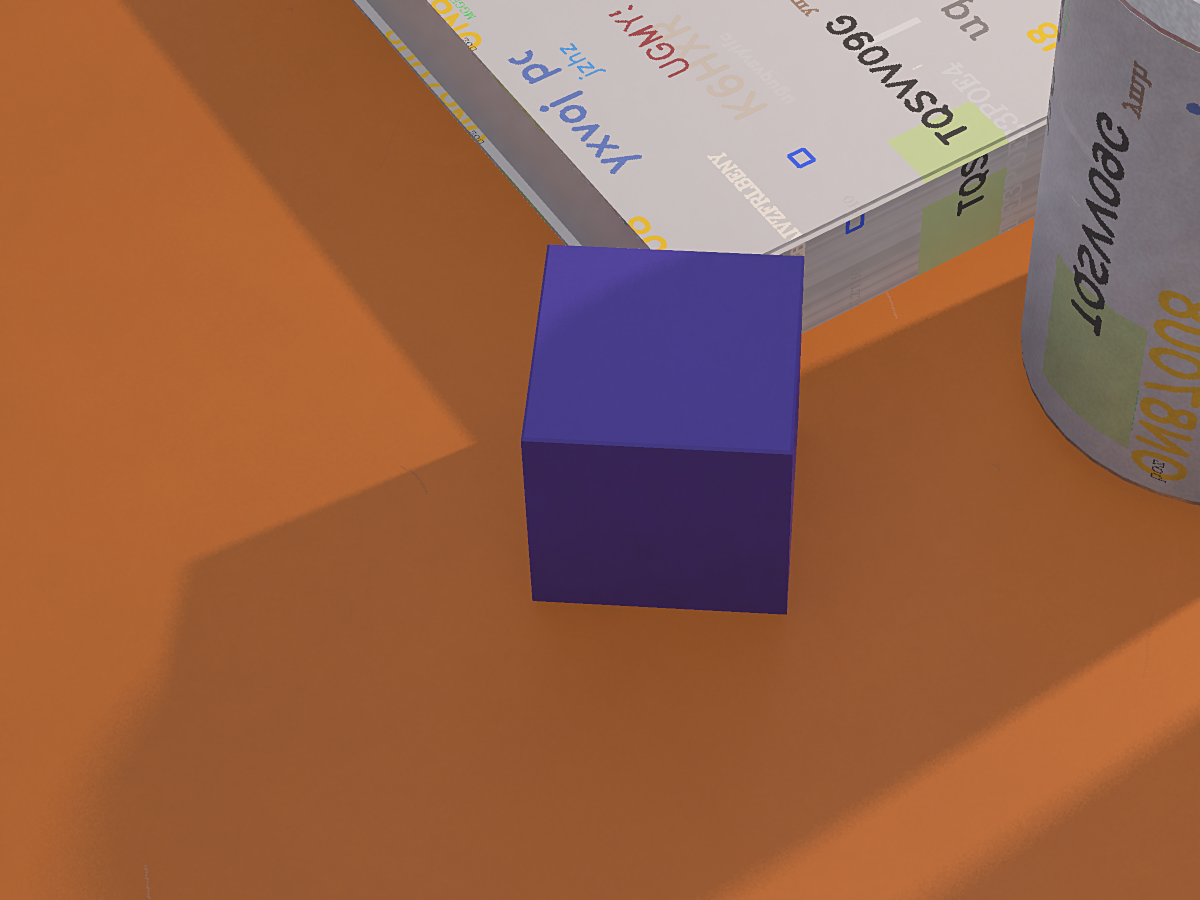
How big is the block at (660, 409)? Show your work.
True size ≈ 6.1 cm
Opposite edges: (650, 606), (669, 250)
Size in the image = sqrt((669 - 650)^2 + (606 - 250)^2) = 357 px
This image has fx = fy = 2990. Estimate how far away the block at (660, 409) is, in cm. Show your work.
Depth = focal length * true size / size in the image = 2990 * 6.1 / 357 = 51.1 cm
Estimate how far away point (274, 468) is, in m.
0.534
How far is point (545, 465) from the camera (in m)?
0.485
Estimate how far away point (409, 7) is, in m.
0.591
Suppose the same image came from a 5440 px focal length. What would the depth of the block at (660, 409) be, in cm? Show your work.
Depth = focal length * true size / size in the image = 5440 * 6.1 / 357 = 93.0 cm
